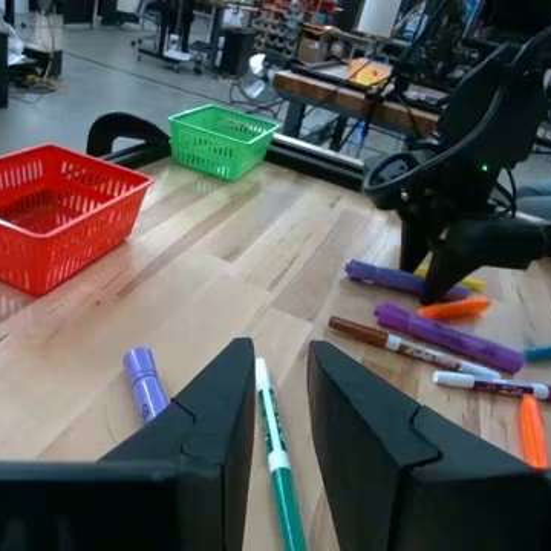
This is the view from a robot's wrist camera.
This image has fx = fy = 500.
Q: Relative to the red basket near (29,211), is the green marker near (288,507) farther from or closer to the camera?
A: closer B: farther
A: A
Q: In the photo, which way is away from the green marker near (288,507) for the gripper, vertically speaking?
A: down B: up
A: B
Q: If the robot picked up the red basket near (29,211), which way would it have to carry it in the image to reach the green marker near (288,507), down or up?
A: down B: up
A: A
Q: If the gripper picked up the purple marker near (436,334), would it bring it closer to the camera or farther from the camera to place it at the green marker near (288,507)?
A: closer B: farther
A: A
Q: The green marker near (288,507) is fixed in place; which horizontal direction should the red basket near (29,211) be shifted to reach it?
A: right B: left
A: A
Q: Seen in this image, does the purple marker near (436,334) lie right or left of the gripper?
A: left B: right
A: B
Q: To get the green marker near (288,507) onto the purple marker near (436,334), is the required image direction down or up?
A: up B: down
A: A
